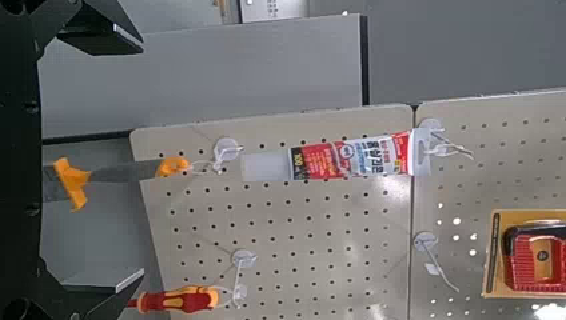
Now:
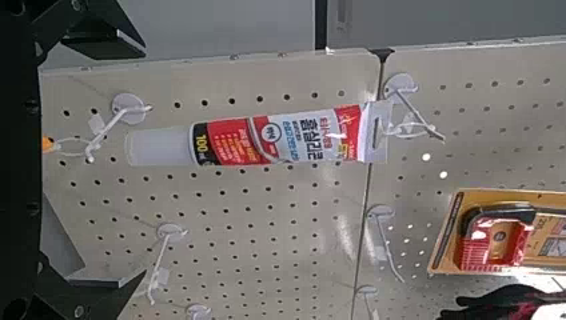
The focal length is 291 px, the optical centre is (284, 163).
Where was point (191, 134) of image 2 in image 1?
[290, 153]
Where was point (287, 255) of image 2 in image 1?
[343, 284]
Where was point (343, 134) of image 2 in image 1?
[398, 151]
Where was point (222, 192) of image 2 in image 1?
[289, 219]
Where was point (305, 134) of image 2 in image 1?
[370, 151]
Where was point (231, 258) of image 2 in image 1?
[292, 286]
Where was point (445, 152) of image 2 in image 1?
[475, 181]
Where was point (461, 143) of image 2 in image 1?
[487, 173]
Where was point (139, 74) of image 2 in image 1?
[237, 123]
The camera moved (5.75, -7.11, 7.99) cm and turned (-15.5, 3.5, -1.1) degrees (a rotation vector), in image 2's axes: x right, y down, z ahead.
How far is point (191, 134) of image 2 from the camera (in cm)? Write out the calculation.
In image 1: (290, 153)
Lens distortion: small
Without the rotation = (290, 153) rotated by (15.5, -3.5, 1.1) degrees = (273, 71)
Parallax in x = 273 − 191 = 82 px
Pixels from centre = 273 − 284 = -11 px
Depth = (focal length × move right − pixels from centre × move ahead) ÷ parallax = (291 × 5.75 − (-11) × 7.99) ÷ 82 = (1673.25 − (-87.89)) ÷ 82 = 1761.14 ÷ 82 = 21.5 cm
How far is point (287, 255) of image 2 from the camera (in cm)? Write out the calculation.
In image 1: (343, 284)
Lens distortion: small
Without the rotation = (343, 284) rotated by (15.5, -3.5, 1.1) degrees = (320, 199)
Parallax in y = 199 − 255 = -56 px
Pixels from centre = 199 − 163 = 36 px
Depth = (focal length × move down − pixels from centre × move ahead) ÷ parallax = (291 × (-7.11) − 36 × 7.99) ÷ (-56) = (-2069.01 − 287.64) ÷ (-56) = -2356.65 ÷ (-56) = 42.1 cm
